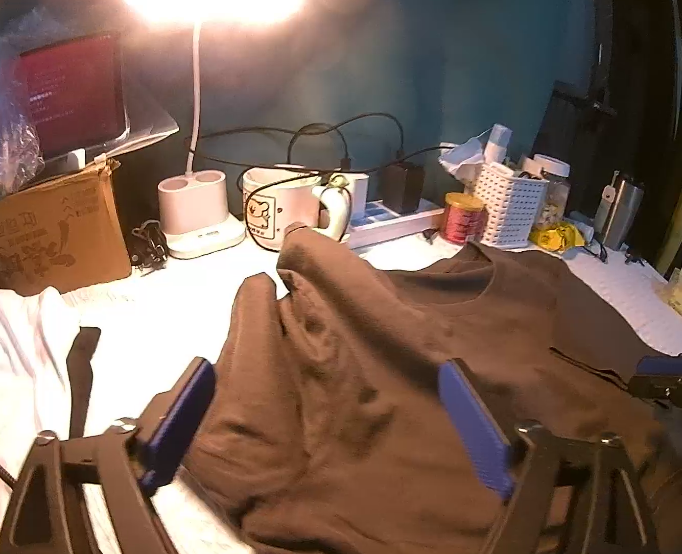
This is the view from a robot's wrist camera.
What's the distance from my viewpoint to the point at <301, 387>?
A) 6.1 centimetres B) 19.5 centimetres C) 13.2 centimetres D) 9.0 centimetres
B

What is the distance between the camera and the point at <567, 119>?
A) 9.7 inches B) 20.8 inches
B

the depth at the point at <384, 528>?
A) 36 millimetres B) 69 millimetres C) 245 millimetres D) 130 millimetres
D

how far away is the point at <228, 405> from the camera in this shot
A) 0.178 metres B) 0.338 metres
A

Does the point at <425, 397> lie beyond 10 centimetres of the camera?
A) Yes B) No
A

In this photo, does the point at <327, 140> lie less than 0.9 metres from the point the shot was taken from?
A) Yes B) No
A

